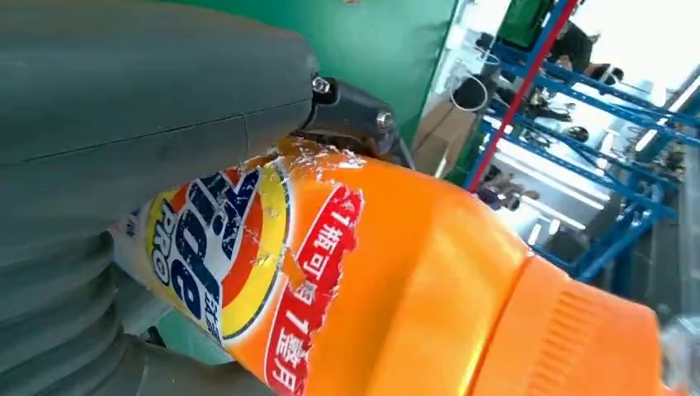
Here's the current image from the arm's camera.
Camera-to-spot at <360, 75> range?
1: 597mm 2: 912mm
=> 1
